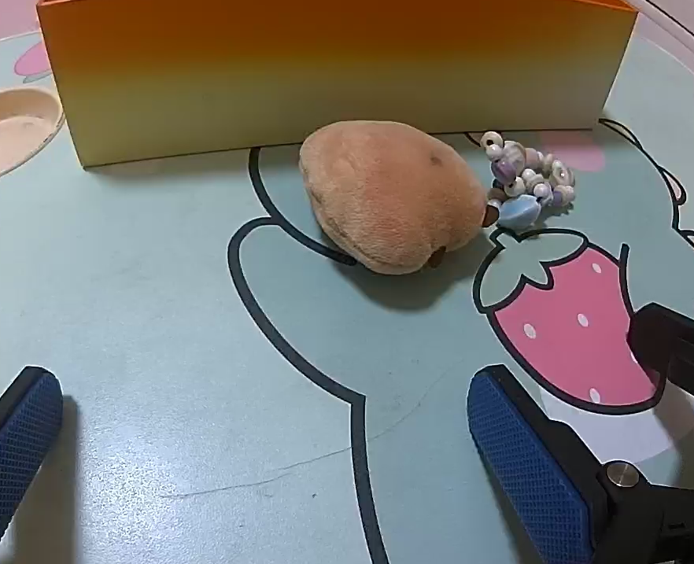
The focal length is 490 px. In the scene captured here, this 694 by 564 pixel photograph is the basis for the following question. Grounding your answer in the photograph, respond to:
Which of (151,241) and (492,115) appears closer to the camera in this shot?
(151,241)

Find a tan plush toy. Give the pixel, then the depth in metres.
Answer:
(392,193), 0.111 metres

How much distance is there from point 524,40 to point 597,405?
0.400 ft

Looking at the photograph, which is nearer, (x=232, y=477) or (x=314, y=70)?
(x=232, y=477)

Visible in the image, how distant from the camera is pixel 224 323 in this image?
11.8 cm

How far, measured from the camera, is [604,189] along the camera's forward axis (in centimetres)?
17.3

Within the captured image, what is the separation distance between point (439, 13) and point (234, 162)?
84mm

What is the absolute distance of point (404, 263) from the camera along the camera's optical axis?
0.114 meters

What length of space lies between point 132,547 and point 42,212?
107mm

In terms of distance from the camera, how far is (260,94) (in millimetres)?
141

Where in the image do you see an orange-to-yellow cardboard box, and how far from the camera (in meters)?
[337, 68], 0.140 meters

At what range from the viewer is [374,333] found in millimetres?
122

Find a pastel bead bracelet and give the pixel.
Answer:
[533, 182]

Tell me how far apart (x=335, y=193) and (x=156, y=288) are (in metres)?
0.053

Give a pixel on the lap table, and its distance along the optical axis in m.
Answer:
(108,288), 0.118 m

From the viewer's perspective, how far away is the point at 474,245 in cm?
14.4

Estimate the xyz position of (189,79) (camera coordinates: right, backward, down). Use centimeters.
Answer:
(-4.5, -12.8, -6.0)

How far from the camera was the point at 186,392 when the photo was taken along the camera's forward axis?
10.5cm

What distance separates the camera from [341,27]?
12.9 cm

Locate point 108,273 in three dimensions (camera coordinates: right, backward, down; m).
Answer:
(-0.065, -0.121, -0.001)

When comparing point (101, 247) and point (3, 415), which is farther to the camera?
point (101, 247)
